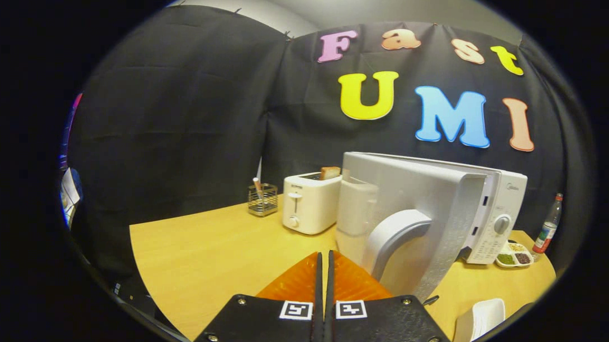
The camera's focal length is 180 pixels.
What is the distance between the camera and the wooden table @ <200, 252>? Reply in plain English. The wooden table @ <200, 252> is at a depth of 0.318 m.
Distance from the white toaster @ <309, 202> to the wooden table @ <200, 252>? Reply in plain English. The distance from the wooden table @ <200, 252> to the white toaster @ <309, 202> is 0.292 m.
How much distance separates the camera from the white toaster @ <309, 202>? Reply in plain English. Seen from the camera, the white toaster @ <309, 202> lies at a depth of 0.422 m.
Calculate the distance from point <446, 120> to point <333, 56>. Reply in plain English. In the real scene, point <446, 120> and point <333, 56> are separated by 0.776 m, point to point.
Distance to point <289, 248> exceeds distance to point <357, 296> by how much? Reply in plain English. The front-to-back separation from point <357, 296> back to point <289, 248> is 0.299 m.
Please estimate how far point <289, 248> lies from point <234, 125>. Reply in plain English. The real-world distance between point <289, 248> and point <234, 125> is approximately 0.831 m.
